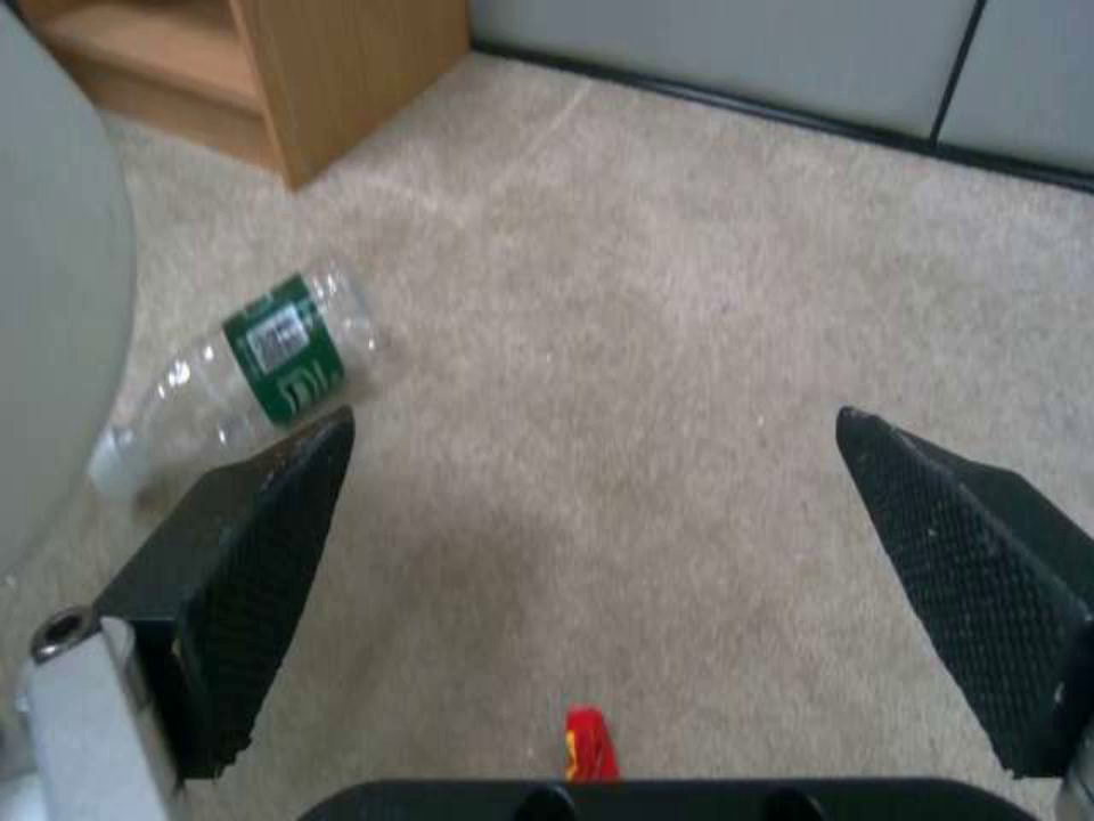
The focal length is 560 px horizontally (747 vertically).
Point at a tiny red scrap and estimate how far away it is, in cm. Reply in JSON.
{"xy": [587, 740], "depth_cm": 24.4}
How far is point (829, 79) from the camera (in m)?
0.556
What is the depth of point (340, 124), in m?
0.583
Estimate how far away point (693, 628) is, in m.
0.272
